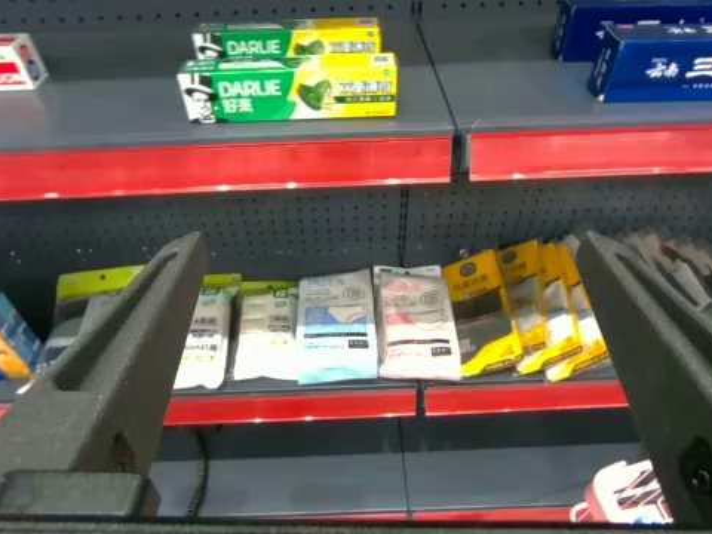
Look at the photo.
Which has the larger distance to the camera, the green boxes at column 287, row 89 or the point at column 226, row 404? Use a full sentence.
Of the pair the green boxes at column 287, row 89 and the point at column 226, row 404, the one farther out is the point at column 226, row 404.
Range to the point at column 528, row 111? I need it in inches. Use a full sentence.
In camera coordinates, the point at column 528, row 111 has a depth of 17.3in.
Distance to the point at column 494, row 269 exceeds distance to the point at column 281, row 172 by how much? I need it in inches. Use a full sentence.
How much farther the point at column 494, row 269 is than the point at column 281, row 172 from the camera: 15.6in.
